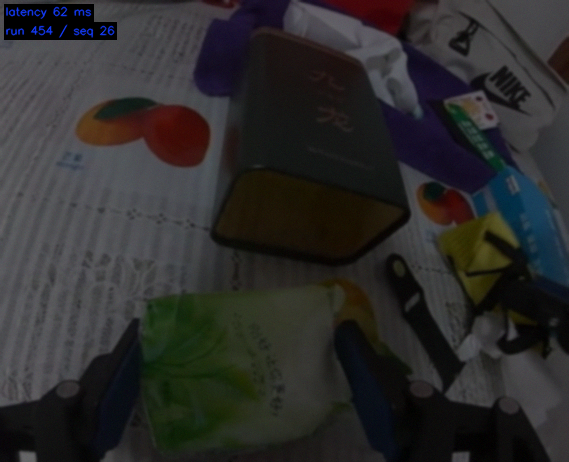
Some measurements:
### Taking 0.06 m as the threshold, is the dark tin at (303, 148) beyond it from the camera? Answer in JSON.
{"value": true}

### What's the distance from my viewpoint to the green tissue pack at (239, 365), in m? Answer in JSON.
{"value_m": 0.098}

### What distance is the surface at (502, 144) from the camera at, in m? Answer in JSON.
{"value_m": 0.334}

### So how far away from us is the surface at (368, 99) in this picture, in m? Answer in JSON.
{"value_m": 0.166}

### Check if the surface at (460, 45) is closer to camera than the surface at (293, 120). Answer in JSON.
{"value": false}

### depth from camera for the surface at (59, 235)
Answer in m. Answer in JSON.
{"value_m": 0.126}

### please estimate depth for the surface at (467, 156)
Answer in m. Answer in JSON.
{"value_m": 0.249}

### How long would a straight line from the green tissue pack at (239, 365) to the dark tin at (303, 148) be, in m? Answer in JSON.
{"value_m": 0.082}

